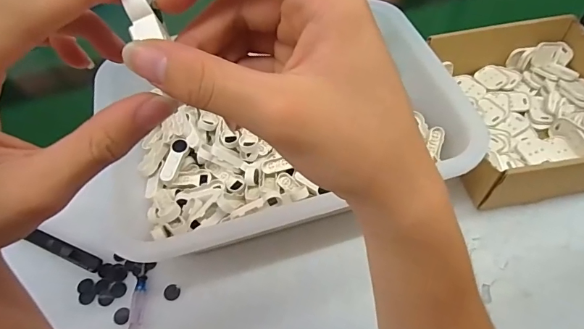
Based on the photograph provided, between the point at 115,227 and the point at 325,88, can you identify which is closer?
the point at 325,88

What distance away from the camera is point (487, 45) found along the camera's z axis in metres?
0.50

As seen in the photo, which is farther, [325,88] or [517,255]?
[517,255]

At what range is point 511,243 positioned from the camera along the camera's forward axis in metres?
0.40

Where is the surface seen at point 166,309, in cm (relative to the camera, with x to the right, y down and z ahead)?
(-11.7, 13.5, 37.9)

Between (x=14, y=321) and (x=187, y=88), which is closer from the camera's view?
(x=187, y=88)

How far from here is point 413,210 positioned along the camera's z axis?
157mm

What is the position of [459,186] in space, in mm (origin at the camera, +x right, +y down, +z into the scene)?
(180, 24, 437)

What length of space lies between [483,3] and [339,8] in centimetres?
89.8

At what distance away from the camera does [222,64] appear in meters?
0.14

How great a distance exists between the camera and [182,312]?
37.9cm

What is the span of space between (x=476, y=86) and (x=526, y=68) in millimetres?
67

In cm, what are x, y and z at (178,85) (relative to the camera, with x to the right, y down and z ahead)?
(-4.0, -2.8, 14.2)

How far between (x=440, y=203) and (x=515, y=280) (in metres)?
0.28

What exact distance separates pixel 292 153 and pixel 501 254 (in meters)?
0.33

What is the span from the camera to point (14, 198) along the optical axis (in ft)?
0.47

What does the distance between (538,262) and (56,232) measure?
470mm

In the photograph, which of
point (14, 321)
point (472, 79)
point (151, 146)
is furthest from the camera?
point (472, 79)

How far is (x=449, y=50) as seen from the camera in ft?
1.59

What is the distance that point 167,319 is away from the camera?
375 mm

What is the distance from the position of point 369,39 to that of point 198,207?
0.28m

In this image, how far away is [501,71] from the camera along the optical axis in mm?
506

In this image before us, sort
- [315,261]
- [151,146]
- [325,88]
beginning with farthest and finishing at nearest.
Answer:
[151,146] > [315,261] > [325,88]
